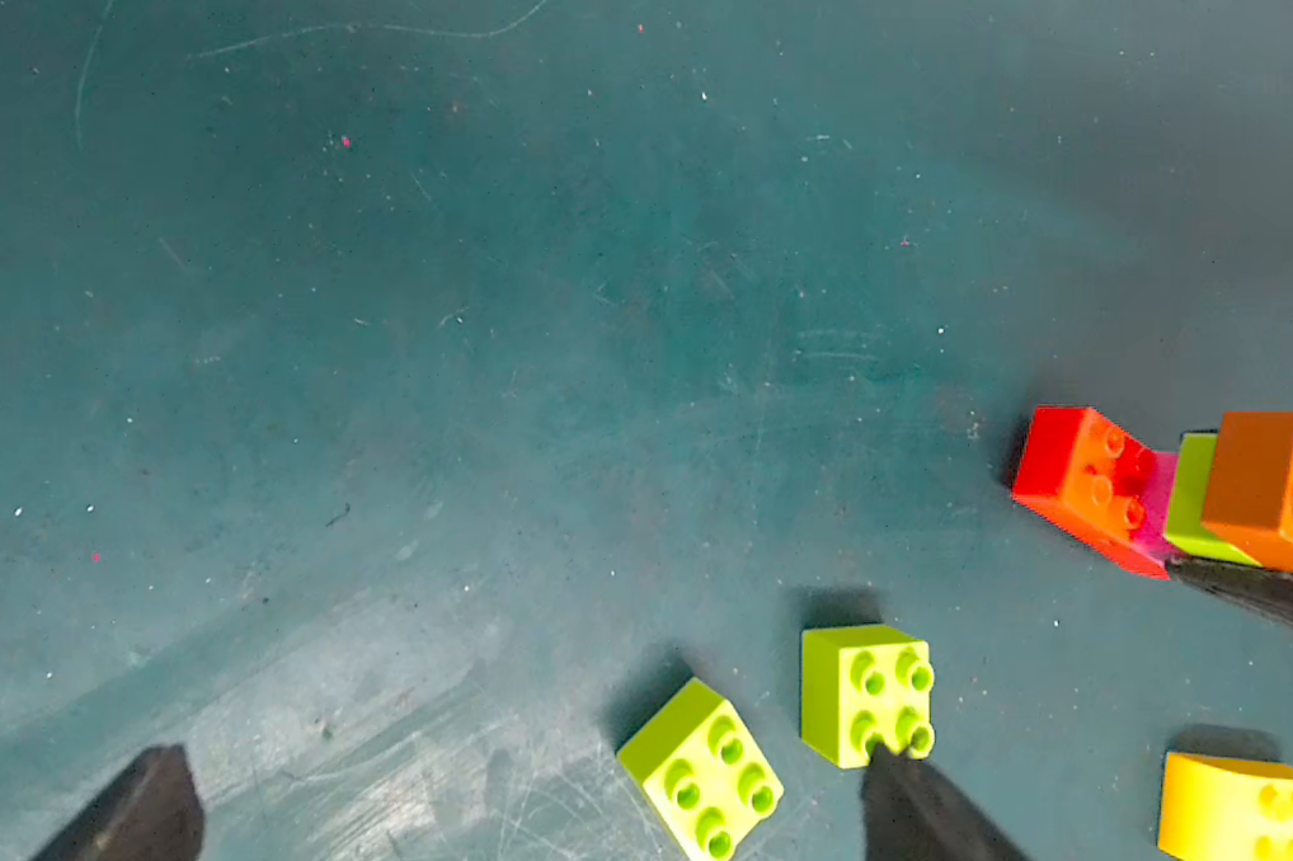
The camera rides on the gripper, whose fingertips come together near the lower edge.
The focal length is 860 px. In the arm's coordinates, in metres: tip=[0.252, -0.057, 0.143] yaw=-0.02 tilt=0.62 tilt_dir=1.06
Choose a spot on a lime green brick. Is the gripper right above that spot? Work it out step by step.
Lime green brick: pixel (706, 779)
Where the gripper would land: (373, 571)
Gap right in the image: about 0.088 m
Gap up in the image: about -0.054 m
Image right, in the arm's axes = (cos(yaw), sin(yaw)) = (cos(-0.02), sin(-0.02)) = (1.000, -0.020)
Image up, in the arm's axes = (-sin(yaw), cos(yaw)) = (0.020, 1.000)
Move = gap right * image right + gap up * image up = 0.088 * (1.000, -0.020) + (-0.054) * (0.020, 1.000) = (0.087, -0.056) m
Target = tip + move = (0.252, -0.057) + (0.087, -0.056) = (0.339, -0.113) m
Length of the move = sqrt(0.087^2 + (-0.056)^2) = 0.103 m
Lined up (within 0.02 m)? 0.103 >= 0.02, so no
